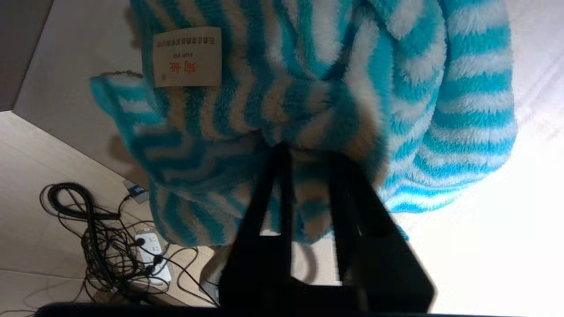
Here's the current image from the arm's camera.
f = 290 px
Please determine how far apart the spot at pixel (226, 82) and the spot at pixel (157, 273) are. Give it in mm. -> 1152 millimeters.
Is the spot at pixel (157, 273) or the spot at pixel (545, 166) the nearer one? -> The spot at pixel (545, 166).
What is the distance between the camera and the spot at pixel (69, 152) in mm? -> 974 millimeters.
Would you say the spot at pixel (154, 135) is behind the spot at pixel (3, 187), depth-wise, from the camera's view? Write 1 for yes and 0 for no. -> 0
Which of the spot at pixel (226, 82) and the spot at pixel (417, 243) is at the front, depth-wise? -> The spot at pixel (226, 82).
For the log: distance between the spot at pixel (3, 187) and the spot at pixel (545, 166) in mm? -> 1456 millimeters.
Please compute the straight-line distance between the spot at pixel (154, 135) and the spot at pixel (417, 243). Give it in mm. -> 202 millimeters.
